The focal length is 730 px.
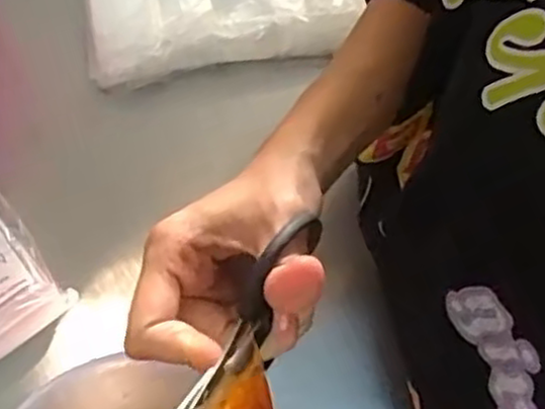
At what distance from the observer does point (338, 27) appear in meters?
0.58

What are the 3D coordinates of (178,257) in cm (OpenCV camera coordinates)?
(-3.8, 2.1, 29.4)

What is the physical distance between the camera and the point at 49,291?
0.51 m

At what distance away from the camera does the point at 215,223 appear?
298 millimetres

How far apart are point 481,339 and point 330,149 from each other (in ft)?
0.35

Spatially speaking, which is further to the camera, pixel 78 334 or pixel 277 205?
pixel 78 334

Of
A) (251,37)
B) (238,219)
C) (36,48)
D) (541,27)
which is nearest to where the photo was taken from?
(541,27)

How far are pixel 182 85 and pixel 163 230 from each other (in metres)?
0.30

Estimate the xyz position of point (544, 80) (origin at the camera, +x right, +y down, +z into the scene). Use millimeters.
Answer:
(98, -45, 269)

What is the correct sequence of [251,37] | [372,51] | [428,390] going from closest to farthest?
[372,51], [428,390], [251,37]

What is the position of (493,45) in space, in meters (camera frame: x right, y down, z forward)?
(0.087, -0.063, 0.290)

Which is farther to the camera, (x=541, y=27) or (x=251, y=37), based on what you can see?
(x=251, y=37)

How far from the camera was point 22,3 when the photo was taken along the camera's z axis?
2.096 feet

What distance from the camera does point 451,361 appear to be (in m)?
0.51

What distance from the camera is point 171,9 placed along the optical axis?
0.58 meters

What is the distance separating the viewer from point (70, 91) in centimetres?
69.1

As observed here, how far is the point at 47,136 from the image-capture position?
0.69m

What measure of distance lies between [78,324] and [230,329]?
25.2 centimetres

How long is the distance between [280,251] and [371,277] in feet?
0.86

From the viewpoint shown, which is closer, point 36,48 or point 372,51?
point 372,51

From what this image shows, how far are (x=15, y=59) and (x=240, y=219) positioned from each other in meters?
0.45

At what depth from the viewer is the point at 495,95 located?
0.29m

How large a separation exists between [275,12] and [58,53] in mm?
230
